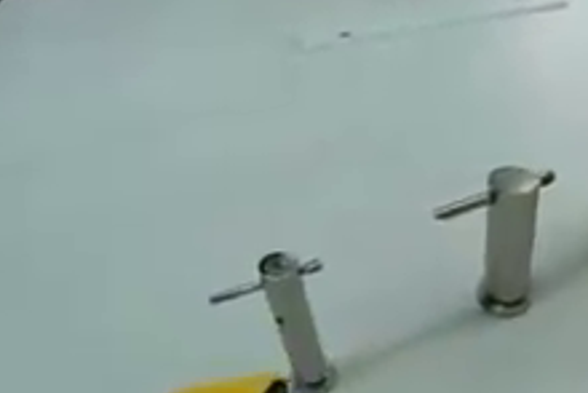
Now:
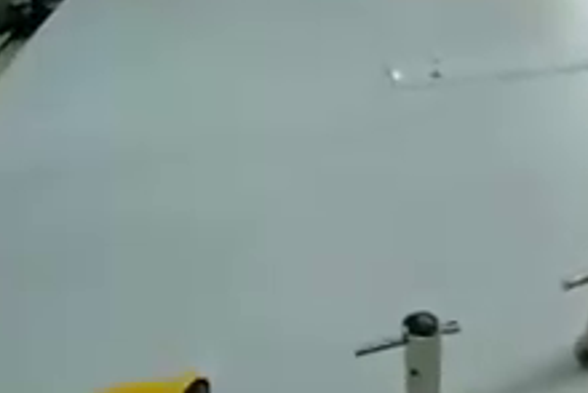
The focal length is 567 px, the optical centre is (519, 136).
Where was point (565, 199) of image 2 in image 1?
[471, 142]
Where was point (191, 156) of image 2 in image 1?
[101, 140]
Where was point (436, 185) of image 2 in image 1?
[339, 141]
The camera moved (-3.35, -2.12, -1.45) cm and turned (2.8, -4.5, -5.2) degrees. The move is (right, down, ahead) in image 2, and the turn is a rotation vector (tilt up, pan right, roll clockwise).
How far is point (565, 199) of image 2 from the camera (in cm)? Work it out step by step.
Match in image 1: (471, 142)
Lens distortion: small
Corrected for the turn = (471, 142) rotated by (-2.8, 4.5, 5.2) degrees = (514, 167)
Disparity in x = 514 - 565 = -51 px
Pixels from centre = 514 - 519 = -5 px
Depth = (focal length * move right - pixels from centre * move ahead) / disparity = (567 * (-3.35) - (-5) * (-1.45)) / (-51) = (-1899.45 - 7.25) / (-51) = -1906.7 / (-51) = 37.4 cm
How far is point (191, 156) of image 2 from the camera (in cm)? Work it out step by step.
Match in image 1: (101, 140)
Lens distortion: too large to triangulate
Estimated depth ~ 36.0 cm
